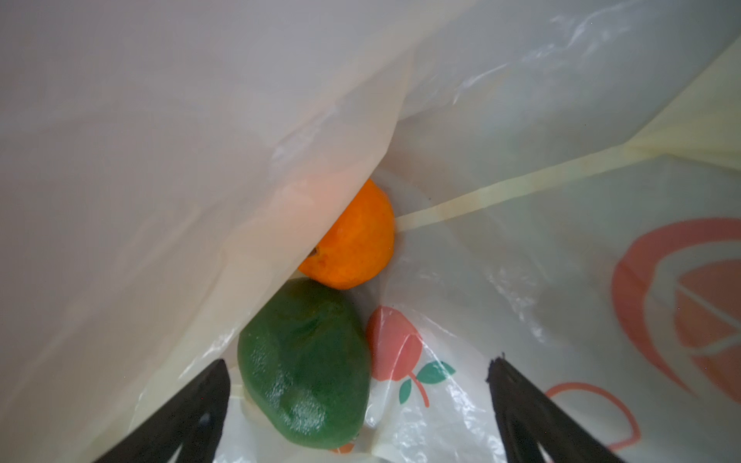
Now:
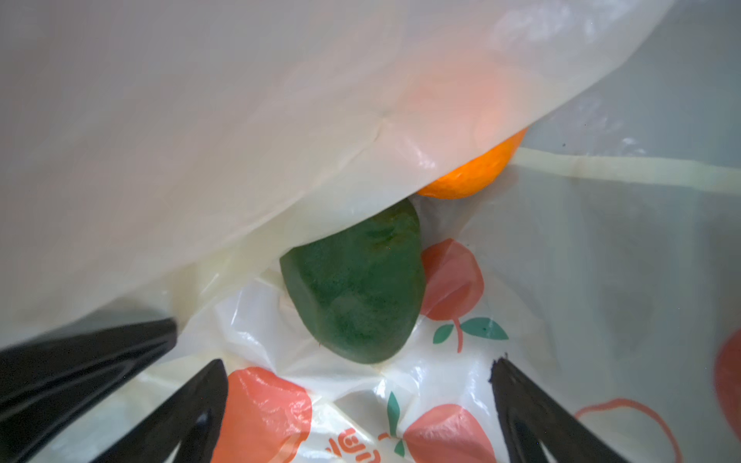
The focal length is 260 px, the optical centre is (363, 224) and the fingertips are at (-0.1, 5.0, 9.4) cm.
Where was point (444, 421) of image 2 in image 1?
out of view
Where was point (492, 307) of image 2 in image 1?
[434, 350]
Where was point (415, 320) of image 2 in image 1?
[366, 388]
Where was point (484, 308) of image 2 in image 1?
[428, 353]
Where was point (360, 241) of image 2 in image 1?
[288, 341]
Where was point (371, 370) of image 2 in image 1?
[351, 454]
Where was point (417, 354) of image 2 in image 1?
[392, 420]
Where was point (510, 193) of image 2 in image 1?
[408, 252]
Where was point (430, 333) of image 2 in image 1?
[396, 394]
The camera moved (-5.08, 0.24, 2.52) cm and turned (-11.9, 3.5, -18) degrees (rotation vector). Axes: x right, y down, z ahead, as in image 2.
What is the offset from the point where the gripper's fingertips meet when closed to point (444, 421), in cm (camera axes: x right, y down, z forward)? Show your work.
Match in image 1: out of view, so can't triangulate
Depth ≈ 13.8 cm
Right of the camera ≈ 4.4 cm
Down from the camera ≈ 9.8 cm
From the fingertips = (right, down, depth) - fingertips = (4.4, 9.8, 13.8) - (-0.1, 5.0, 9.4) = (4.5, 4.8, 4.4) cm
Between the fingers? no
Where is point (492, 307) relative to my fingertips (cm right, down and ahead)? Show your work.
Match in image 1: (434, 350)
Lens distortion: small
Corrected for the turn = (434, 350) rotated by (11.9, -3.5, 18) degrees = (382, 300)
Parallax in x = 382 - 492 = -110 px
Pixels from centre = 382 - 363 = 19 px
Depth = (focal length * move right - pixels from centre * move ahead) / parallax = (260 * (-5.08) - 19 * 2.52) / (-110) = (-1320.8 - 47.88) / (-110) = -1368.68 / (-110) = 12.4 cm
Right of the camera ≈ 6.2 cm
Down from the camera ≈ 3.8 cm
From the fingertips = (right, down, depth) - fingertips = (6.2, 3.8, 12.4) - (-0.1, 5.0, 9.4) = (6.3, -1.2, 3.0) cm
Between the fingers? no
